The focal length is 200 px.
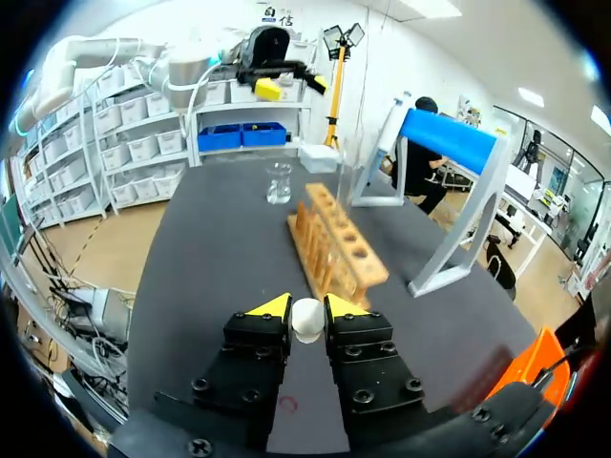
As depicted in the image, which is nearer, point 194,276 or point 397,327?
point 397,327

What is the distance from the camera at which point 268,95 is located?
0.767 feet

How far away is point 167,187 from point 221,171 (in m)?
1.503

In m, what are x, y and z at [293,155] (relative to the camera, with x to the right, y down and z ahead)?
(-0.193, -0.828, 2.345)

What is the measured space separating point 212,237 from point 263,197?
0.618ft

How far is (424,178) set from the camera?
158.1cm

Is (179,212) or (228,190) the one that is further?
(228,190)

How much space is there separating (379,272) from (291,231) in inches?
8.45

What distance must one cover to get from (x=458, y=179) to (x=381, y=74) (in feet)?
7.422

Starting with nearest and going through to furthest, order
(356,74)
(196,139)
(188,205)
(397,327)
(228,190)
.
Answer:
1. (397,327)
2. (188,205)
3. (228,190)
4. (196,139)
5. (356,74)

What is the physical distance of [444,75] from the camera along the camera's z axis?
2.296m

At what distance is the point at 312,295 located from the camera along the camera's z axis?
284mm

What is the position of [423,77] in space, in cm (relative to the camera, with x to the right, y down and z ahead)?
(188.5, -241.0, 227.5)

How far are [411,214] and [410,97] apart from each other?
0.305 meters

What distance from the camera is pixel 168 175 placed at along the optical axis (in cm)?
171.0

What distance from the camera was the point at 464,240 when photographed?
5.303 feet

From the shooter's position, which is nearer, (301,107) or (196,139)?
(196,139)

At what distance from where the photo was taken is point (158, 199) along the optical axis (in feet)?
5.559

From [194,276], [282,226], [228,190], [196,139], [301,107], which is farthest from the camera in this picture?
[301,107]

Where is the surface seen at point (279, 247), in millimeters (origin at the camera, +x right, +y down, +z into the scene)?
(-55, 44, 363)

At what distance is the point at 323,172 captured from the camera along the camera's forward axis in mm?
679

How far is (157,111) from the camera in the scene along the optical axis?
4.119 ft

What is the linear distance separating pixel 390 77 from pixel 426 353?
3.215 m
